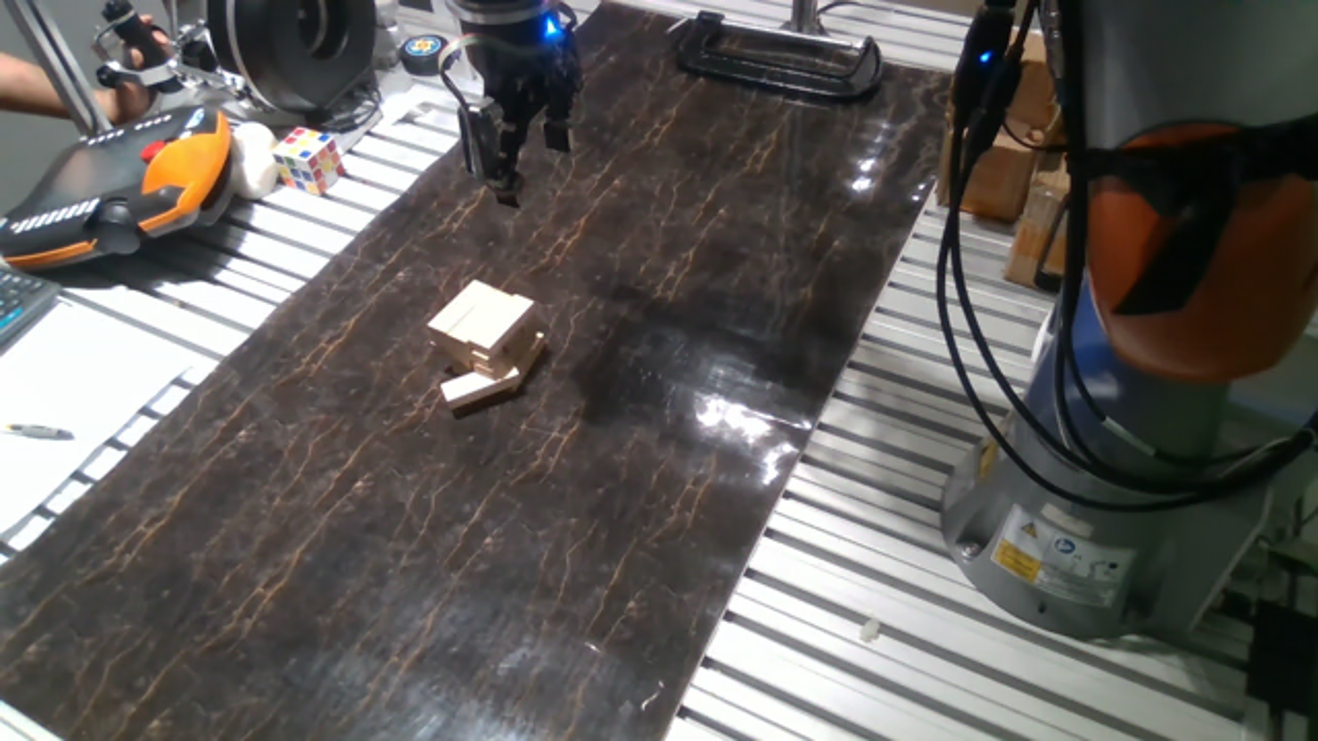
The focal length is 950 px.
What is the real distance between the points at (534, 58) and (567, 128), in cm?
12.5
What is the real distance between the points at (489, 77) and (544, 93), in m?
0.068
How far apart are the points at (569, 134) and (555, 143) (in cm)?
1.9
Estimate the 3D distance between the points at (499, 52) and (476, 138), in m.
0.067
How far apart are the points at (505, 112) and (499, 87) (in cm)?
2.1
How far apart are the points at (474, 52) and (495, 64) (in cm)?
1.9
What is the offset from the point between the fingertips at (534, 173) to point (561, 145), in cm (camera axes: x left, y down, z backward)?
-2.1, -3.1, -2.2
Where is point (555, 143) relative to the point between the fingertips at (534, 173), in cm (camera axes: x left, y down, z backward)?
-1.6, -3.3, -2.3
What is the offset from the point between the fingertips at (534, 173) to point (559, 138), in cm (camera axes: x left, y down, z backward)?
-2.0, -3.5, -1.7
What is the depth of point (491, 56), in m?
0.715
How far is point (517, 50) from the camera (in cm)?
71.0
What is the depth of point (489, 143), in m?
0.735
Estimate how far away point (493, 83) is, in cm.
73.2
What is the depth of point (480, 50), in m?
0.715
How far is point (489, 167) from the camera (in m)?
0.748
